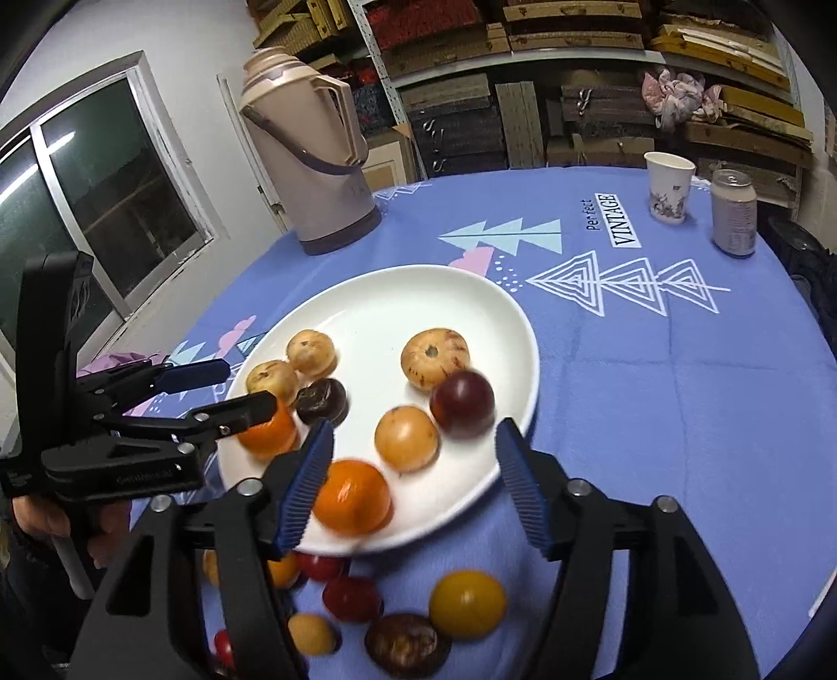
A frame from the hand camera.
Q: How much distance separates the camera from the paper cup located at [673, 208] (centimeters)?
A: It's roughly 28.1 cm from the lens.
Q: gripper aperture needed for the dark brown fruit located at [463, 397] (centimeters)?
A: 3.7 cm wide.
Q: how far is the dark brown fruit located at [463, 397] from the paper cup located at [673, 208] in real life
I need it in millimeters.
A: It comes to 379 mm.
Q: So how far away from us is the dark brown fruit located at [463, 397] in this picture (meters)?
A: Close to 0.173 m.
